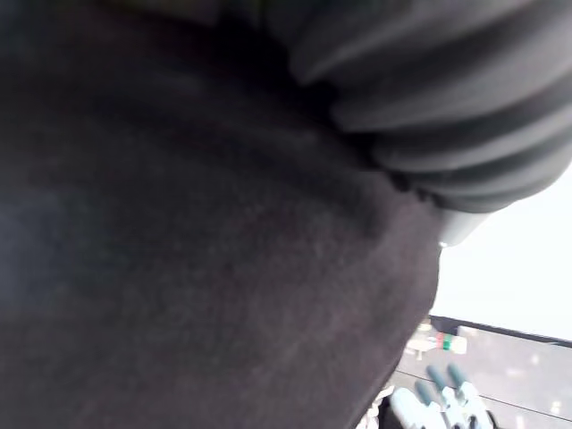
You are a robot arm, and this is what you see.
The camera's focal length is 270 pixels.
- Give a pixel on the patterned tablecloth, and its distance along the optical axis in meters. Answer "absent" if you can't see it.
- absent
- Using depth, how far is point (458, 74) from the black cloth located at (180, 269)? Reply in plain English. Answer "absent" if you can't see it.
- It's about 0.066 m.
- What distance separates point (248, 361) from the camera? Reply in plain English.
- The depth is 0.065 m.
